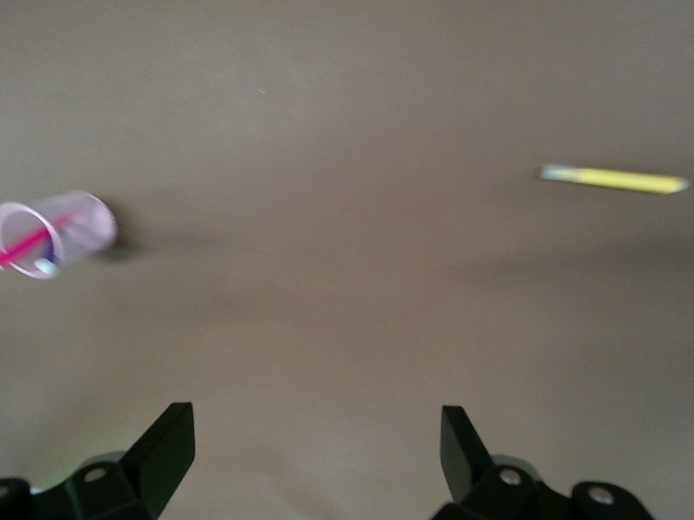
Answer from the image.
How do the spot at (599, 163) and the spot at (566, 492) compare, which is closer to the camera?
the spot at (599, 163)

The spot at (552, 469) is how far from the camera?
57.4 centimetres

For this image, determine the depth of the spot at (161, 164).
53.6 centimetres

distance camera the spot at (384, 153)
47.6 centimetres

